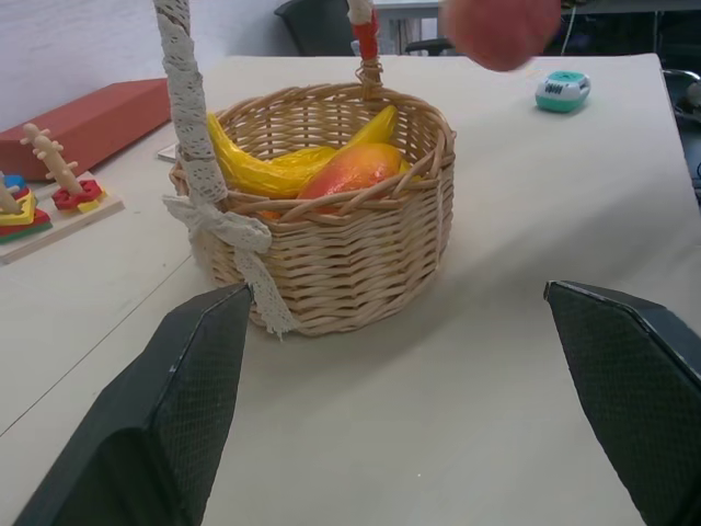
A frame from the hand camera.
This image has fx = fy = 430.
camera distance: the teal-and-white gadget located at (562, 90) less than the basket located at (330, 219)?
no
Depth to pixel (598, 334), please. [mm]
Measured from the camera, pixel (598, 334) is 82mm away.
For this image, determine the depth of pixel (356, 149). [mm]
Pixel (356, 149) is at a depth of 291mm.
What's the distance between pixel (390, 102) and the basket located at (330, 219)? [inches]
Pixel (390, 102) and the basket located at (330, 219) are 6.8in apart.
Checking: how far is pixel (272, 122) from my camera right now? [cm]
Along the camera's viewing axis, pixel (272, 122) is 35.9cm out.
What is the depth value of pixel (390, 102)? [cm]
The camera is separated from pixel (390, 102) by 34.6cm.
